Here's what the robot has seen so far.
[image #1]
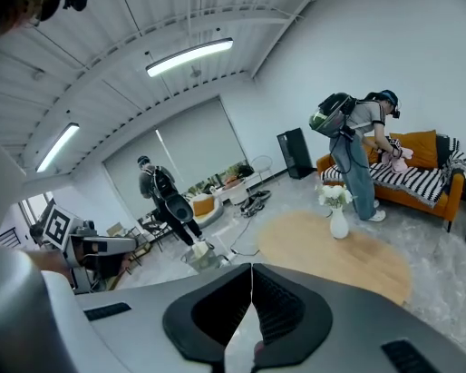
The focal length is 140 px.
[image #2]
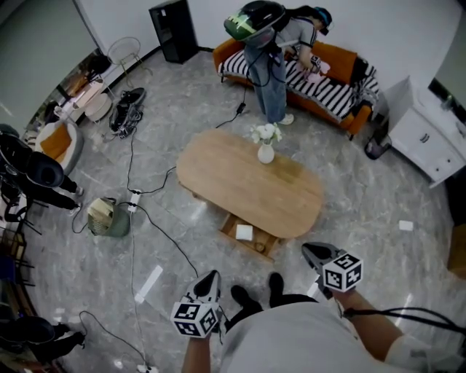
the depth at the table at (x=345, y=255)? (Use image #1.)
Estimated at 0.48 m.
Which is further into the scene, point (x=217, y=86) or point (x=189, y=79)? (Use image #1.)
The farther one is point (x=217, y=86).
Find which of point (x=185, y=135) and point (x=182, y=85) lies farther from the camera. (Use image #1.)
I'd go with point (x=185, y=135).
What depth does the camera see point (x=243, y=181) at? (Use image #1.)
Somewhere near 3.32 m.
